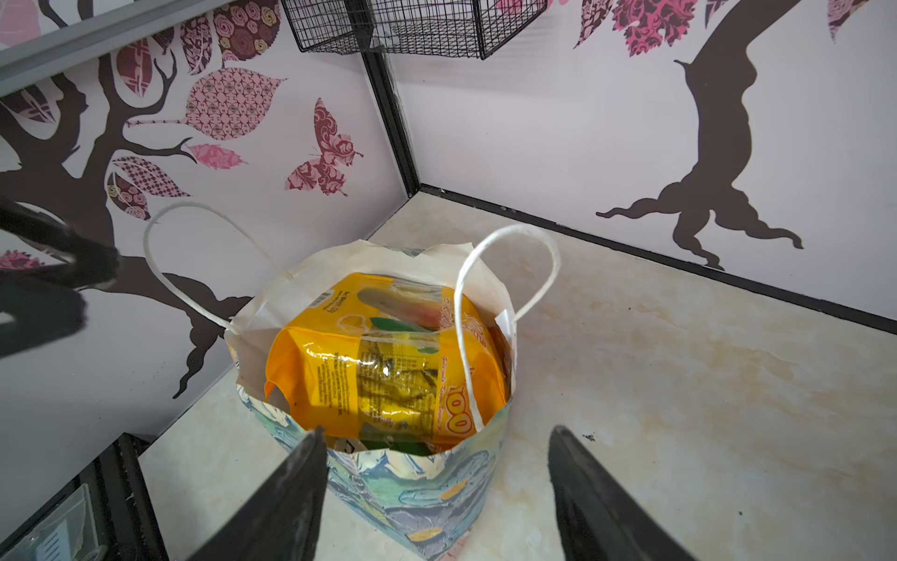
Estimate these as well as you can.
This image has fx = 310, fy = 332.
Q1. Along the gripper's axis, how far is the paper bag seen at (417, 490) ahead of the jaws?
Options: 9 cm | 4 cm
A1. 4 cm

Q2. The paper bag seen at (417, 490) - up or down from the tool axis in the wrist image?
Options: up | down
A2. down

